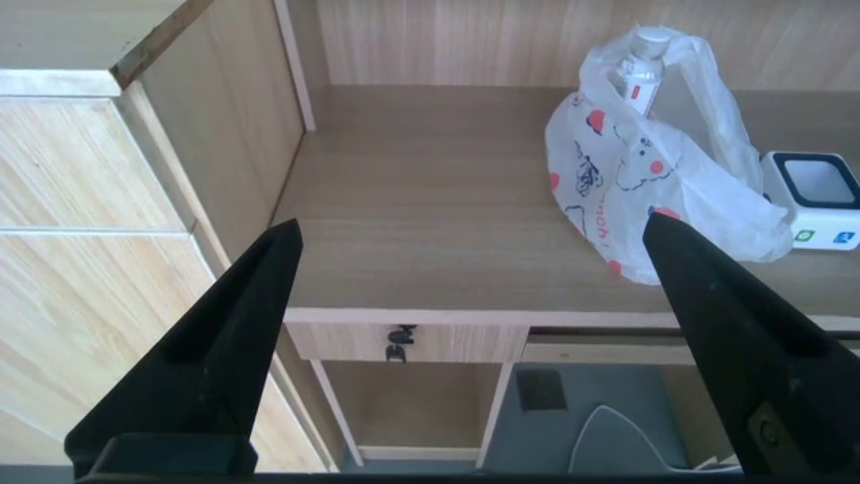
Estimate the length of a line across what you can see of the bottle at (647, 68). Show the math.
Physical size: about 5.4 cm
Opposite edges: (622, 58), (662, 75)
Size in pixels = sqrt((662 - 622)^2 + (75 - 58)^2) = 43 px
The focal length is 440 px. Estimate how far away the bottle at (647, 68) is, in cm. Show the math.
Distance = focal length * physical size / size in pixels = 440 * 5.4 / 43 = 55.3 cm
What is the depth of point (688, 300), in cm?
10.5
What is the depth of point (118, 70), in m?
0.279
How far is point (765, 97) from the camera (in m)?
0.761
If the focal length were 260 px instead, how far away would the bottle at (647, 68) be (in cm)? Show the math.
Distance = focal length * physical size / size in pixels = 260 * 5.4 / 43 = 32.7 cm
